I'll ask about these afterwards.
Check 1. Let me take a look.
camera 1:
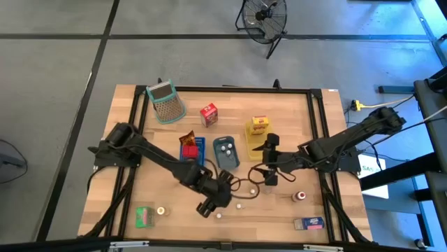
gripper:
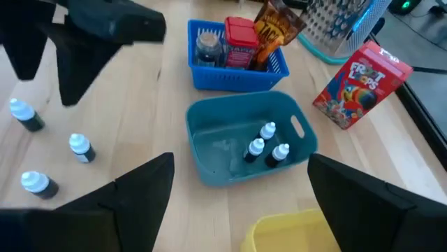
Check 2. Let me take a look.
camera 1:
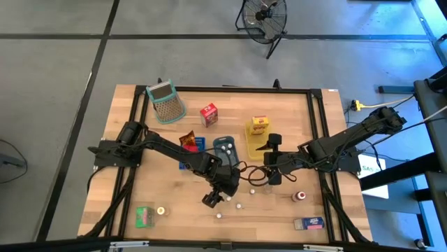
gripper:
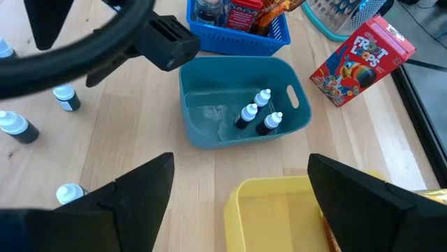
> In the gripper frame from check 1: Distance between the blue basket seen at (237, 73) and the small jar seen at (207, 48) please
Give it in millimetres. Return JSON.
{"value_mm": 63}
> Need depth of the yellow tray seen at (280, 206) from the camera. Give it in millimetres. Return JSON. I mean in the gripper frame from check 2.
{"value_mm": 277}
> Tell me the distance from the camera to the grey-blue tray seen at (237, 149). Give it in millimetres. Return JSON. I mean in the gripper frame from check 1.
{"value_mm": 318}
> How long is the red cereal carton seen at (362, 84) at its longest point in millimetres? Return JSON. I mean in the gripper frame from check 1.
{"value_mm": 124}
